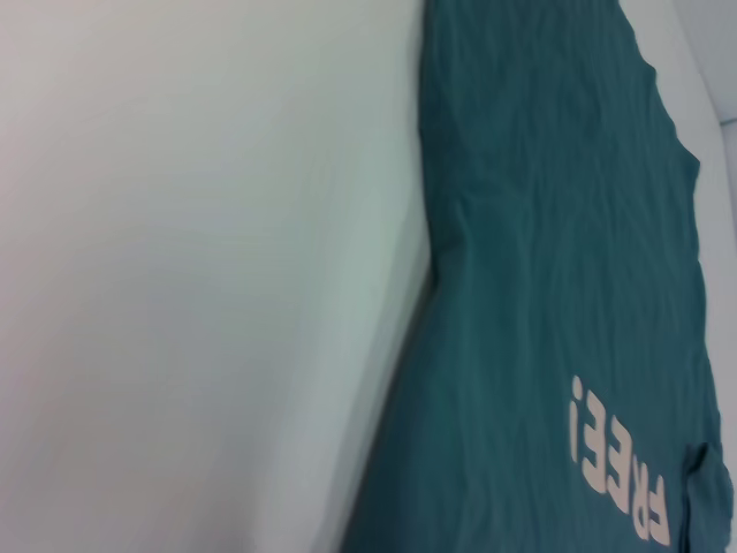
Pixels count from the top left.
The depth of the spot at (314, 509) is 21 centimeters.
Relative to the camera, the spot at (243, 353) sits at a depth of 19 centimeters.
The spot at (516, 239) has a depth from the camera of 34 centimeters.
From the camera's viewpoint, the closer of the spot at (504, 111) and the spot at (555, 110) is the spot at (504, 111).
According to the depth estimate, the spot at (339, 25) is 27 centimeters from the camera.
